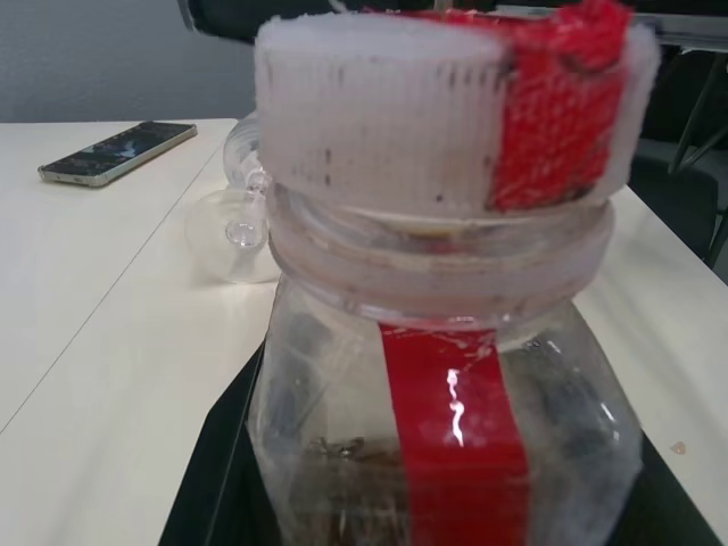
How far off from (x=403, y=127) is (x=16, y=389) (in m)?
0.244

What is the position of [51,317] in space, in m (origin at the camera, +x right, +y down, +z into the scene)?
(-0.195, 0.027, 0.276)

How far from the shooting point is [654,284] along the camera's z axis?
28.3cm

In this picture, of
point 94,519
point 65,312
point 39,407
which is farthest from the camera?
point 65,312

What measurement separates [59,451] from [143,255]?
6.33 inches

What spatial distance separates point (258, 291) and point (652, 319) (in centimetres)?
23.5

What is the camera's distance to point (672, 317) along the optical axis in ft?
0.847

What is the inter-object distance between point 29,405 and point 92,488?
69 millimetres

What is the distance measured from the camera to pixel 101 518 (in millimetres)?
176

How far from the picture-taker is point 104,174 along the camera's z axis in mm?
432

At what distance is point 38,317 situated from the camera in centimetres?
27.6

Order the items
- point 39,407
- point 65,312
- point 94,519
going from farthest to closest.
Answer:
1. point 65,312
2. point 39,407
3. point 94,519

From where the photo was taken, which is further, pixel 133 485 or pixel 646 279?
pixel 646 279

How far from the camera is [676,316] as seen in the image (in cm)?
25.9

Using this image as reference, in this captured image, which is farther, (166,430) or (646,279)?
(646,279)

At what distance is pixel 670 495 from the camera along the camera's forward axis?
0.205ft

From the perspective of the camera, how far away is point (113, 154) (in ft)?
1.558

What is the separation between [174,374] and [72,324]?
87mm

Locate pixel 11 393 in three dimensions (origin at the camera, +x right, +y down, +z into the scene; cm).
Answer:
(-18.2, 6.1, 22.8)

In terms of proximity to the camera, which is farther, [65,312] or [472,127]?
[65,312]

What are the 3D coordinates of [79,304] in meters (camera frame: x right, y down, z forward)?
(-0.184, 0.020, 0.285)

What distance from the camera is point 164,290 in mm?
294

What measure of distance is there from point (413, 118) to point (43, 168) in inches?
18.84
